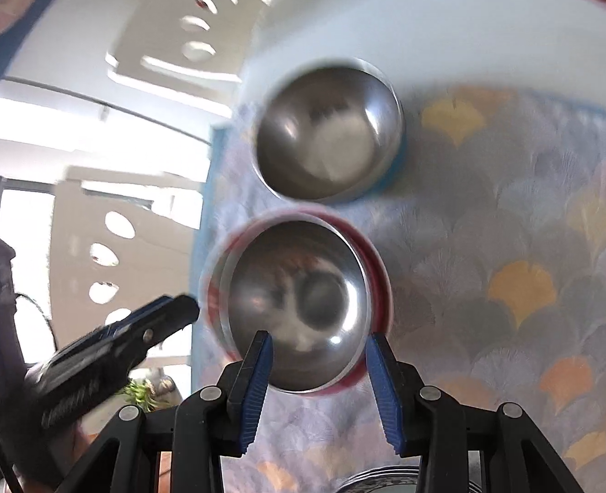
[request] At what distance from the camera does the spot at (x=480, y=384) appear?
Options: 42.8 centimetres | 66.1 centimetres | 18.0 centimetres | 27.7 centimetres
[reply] 18.0 centimetres
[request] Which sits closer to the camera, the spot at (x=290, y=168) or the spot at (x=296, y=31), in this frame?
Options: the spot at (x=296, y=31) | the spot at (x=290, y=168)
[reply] the spot at (x=290, y=168)
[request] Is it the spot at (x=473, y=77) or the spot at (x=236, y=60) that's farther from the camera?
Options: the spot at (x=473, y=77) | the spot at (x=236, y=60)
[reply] the spot at (x=236, y=60)
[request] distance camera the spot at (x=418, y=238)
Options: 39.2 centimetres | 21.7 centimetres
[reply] 21.7 centimetres
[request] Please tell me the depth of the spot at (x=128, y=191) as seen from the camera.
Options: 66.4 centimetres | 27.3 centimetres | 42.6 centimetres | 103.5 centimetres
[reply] 42.6 centimetres
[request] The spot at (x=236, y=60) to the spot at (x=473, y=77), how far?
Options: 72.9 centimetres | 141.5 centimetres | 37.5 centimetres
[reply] 37.5 centimetres
